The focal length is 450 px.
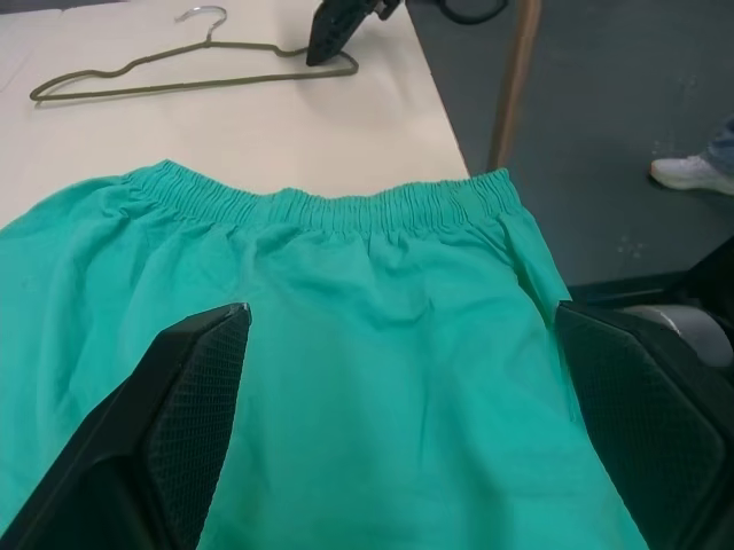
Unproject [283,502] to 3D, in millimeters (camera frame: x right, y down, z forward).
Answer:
(-31, 86, 170)

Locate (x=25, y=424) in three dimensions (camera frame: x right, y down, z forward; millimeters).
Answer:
(-144, 63, 189)

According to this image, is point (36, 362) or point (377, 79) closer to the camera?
point (36, 362)

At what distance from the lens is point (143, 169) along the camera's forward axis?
0.877 feet

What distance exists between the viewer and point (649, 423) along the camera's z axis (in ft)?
0.23

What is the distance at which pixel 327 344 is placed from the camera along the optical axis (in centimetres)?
20.6

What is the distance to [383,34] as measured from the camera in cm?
42.0

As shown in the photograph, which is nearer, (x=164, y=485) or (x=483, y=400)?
(x=164, y=485)

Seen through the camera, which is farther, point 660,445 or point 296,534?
point 296,534

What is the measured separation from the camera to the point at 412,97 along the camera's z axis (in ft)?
1.17

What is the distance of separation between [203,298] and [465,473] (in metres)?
0.14

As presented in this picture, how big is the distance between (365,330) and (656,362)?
0.486 ft

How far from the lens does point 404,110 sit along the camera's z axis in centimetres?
34.5

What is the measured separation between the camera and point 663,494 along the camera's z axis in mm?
68

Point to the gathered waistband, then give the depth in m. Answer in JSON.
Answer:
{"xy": [344, 205], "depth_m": 0.252}

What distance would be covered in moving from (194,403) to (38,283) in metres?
0.21

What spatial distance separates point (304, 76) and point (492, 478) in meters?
0.33

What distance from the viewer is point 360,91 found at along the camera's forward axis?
0.36 m
